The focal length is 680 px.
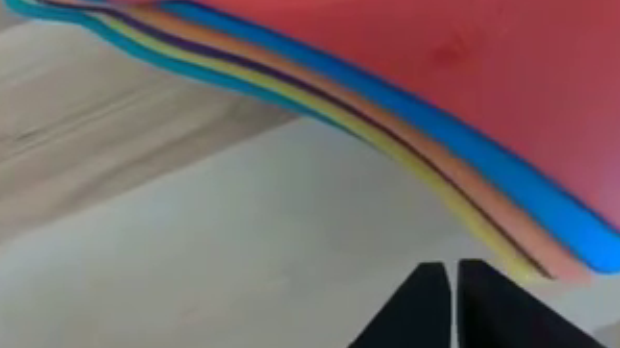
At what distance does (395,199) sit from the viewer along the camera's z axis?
17.1 cm

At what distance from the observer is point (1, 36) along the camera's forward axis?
158mm

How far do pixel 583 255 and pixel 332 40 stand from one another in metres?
0.058

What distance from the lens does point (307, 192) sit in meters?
0.170

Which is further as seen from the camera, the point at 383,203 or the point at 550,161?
the point at 383,203

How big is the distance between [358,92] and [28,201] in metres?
0.101

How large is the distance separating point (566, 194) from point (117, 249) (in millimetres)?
110

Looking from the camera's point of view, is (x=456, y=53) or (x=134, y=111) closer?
(x=456, y=53)

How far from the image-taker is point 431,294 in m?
0.089

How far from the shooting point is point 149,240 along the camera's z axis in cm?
17.0

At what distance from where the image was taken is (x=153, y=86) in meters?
0.162

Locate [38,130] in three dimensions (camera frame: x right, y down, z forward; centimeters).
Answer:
(-6.2, -1.0, 16.3)

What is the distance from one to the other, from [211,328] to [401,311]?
0.101 m

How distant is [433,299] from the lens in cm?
8.8

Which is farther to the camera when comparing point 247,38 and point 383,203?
point 383,203

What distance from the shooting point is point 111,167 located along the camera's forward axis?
0.545 ft

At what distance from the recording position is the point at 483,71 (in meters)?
0.097

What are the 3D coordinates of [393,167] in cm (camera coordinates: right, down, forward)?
(2.1, -0.2, 16.9)

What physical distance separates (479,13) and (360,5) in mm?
17

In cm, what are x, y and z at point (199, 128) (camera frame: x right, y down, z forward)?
(-2.6, -1.1, 16.5)

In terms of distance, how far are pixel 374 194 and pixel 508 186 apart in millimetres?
67
